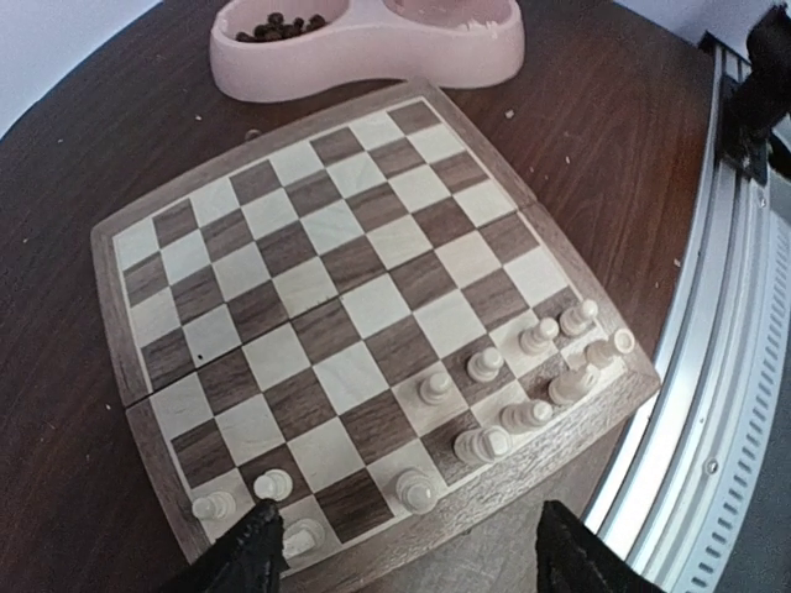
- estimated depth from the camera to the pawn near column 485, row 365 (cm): 19.5
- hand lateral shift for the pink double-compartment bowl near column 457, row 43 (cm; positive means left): -3.8
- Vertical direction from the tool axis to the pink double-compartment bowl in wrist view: up
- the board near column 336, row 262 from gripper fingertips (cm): 16.9
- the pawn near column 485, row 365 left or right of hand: right
